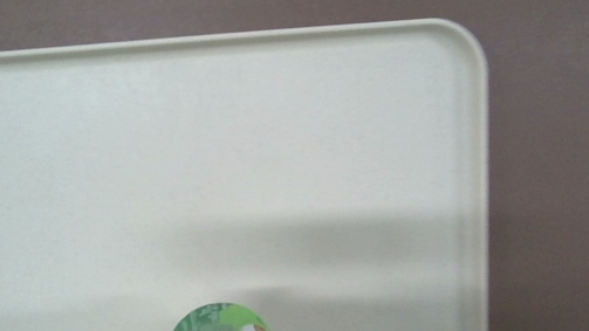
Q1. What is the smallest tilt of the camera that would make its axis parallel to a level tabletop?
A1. 84 degrees

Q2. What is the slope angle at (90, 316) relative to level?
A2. 0 degrees

